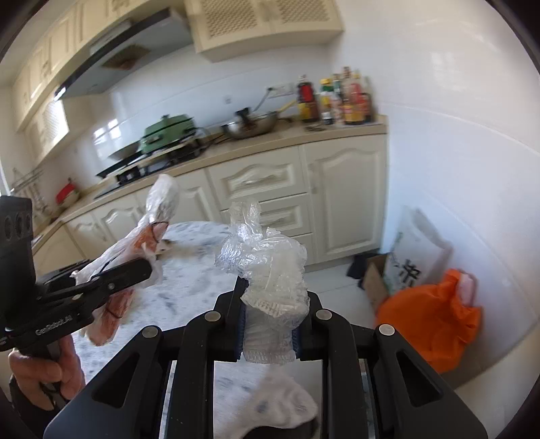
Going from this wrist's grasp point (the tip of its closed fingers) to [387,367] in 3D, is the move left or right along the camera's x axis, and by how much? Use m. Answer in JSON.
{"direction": "right", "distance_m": 0.036}

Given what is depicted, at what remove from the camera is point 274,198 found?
0.93 meters

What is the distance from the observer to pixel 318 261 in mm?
1158

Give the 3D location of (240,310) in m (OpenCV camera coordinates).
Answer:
(-0.010, 0.037, 0.082)

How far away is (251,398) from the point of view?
0.17 metres

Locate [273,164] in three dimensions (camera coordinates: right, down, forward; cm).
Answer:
(3.5, -24.1, 84.6)

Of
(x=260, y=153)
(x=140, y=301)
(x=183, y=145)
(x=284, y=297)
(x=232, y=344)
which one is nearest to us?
(x=232, y=344)

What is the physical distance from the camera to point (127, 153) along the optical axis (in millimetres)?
999

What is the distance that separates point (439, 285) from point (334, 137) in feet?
2.24

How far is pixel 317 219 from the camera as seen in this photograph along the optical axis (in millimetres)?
1002

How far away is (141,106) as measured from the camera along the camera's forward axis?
3.741ft

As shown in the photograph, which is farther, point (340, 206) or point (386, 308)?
point (340, 206)

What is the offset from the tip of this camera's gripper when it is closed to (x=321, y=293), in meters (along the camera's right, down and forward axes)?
(0.310, 0.355, 0.949)

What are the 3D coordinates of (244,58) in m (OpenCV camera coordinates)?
(-0.132, -1.046, 1.032)

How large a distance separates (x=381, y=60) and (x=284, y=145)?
0.59m

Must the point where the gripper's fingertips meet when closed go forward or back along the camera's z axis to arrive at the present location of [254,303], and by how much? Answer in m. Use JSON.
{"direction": "back", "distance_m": 0.045}

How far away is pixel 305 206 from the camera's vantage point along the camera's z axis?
0.96 m

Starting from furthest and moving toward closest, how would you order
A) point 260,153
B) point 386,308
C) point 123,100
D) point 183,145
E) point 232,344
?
point 123,100, point 183,145, point 260,153, point 386,308, point 232,344

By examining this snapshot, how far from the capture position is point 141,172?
0.95 m

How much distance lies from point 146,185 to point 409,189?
1.18 metres

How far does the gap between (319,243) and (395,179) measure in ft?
1.70

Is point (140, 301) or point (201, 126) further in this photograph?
point (201, 126)

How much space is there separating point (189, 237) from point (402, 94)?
2.875ft

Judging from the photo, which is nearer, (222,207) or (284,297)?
(284,297)

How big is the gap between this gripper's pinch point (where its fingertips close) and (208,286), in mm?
236

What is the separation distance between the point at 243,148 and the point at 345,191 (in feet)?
1.65

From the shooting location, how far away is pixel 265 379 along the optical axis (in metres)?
0.19
